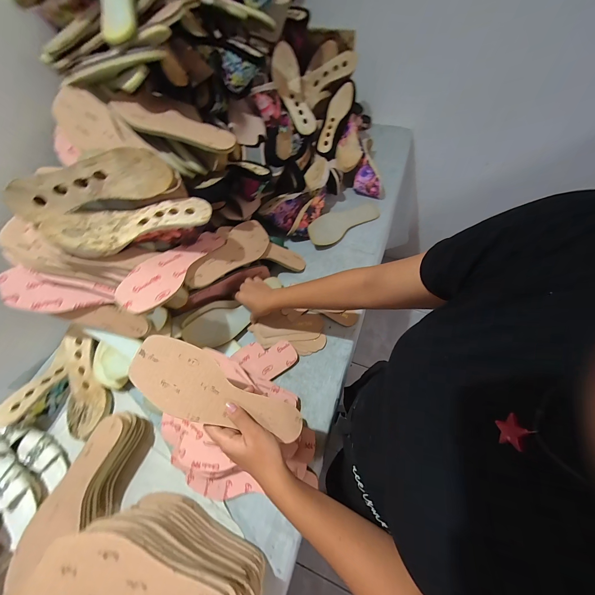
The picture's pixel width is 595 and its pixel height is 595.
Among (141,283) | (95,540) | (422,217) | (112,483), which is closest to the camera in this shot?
(95,540)

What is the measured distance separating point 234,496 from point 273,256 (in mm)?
499

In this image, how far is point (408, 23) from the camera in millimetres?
510

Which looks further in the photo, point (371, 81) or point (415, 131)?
point (415, 131)

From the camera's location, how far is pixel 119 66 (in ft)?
1.411

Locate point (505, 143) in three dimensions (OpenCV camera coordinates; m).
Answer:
(1.004, -0.745, 1.247)

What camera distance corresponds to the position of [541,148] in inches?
50.14

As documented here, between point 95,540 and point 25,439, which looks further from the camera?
point 25,439

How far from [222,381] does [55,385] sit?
472mm

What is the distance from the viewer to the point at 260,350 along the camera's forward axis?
59.1 centimetres

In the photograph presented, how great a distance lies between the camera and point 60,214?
0.420 m

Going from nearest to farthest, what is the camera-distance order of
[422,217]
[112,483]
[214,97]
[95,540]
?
1. [95,540]
2. [112,483]
3. [214,97]
4. [422,217]

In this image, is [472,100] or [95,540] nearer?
[95,540]

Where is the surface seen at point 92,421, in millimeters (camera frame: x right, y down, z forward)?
(-422, 254, 530)

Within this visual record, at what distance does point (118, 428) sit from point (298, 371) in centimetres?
34.8

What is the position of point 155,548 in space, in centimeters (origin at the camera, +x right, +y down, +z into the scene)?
(-17.7, 31.4, 32.3)

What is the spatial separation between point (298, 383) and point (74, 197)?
20.68 inches

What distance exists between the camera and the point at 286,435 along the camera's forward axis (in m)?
0.354

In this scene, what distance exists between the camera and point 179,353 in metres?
0.347

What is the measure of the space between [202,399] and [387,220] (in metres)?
0.695

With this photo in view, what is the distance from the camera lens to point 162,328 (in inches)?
21.52

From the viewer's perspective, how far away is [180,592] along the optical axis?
0.958 ft

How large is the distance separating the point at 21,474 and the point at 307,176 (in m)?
0.864
